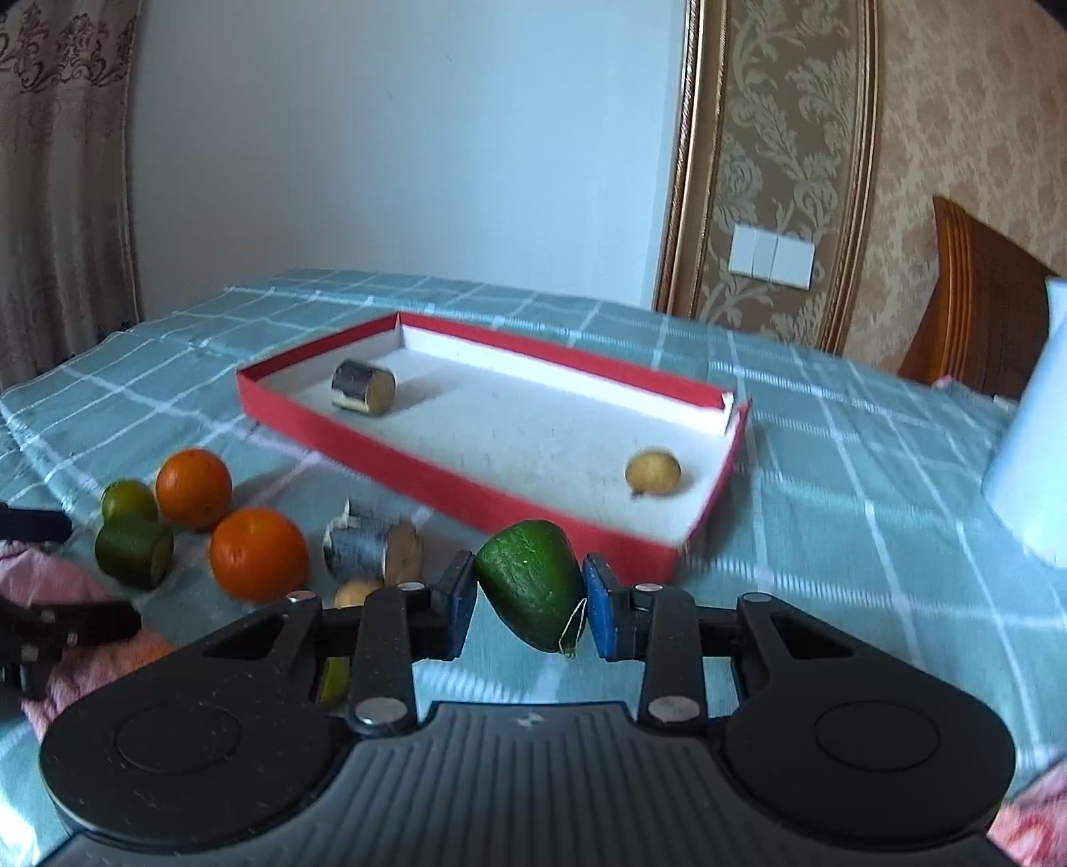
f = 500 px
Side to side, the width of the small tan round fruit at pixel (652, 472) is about 3.1 cm.
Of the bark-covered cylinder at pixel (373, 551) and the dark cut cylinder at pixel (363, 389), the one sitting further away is the dark cut cylinder.
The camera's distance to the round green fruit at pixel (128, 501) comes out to 18.9 cm.
